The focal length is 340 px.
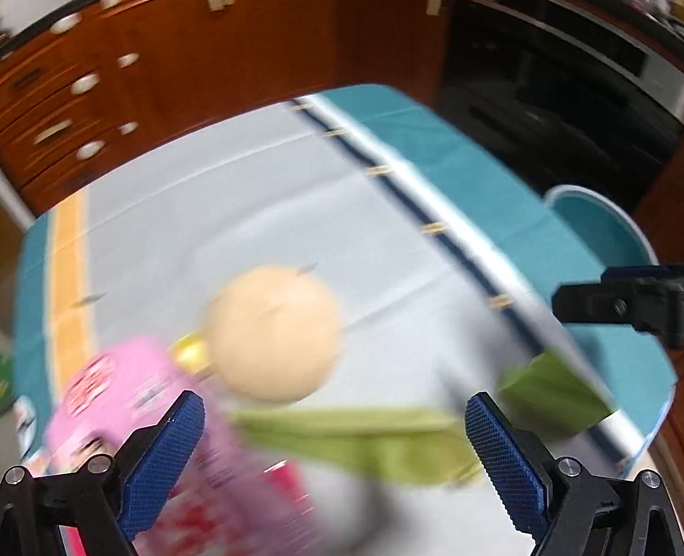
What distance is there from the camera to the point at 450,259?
276mm

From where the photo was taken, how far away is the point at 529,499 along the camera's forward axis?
5.9 centimetres

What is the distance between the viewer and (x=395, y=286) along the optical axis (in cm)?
26.0

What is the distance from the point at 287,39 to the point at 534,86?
82.3 cm

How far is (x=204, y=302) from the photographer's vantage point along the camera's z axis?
249 mm

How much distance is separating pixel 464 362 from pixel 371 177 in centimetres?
20.5

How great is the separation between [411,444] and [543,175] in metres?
0.730

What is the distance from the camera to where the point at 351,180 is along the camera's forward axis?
331 mm

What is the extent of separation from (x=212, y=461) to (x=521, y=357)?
0.222 metres

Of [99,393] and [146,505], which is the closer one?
[146,505]

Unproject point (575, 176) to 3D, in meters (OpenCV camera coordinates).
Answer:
(0.505, -0.231, 0.580)

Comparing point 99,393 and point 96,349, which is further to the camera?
point 96,349

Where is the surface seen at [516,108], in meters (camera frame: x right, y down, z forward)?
(0.402, -0.398, 0.630)

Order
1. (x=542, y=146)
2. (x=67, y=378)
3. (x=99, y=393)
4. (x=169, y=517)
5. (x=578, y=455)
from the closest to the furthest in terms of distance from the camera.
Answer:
(x=169, y=517) → (x=99, y=393) → (x=578, y=455) → (x=67, y=378) → (x=542, y=146)

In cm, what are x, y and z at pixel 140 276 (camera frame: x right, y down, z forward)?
(-18.1, -0.4, 26.4)

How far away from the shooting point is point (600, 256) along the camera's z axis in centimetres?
47.7

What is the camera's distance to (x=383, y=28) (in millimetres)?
830

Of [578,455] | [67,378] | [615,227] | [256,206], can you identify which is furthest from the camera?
[615,227]

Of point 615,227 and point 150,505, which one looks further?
point 615,227

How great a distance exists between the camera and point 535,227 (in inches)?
11.96

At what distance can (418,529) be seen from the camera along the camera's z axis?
0.524 feet

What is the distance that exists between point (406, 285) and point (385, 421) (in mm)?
111

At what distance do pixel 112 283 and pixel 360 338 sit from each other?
0.230m
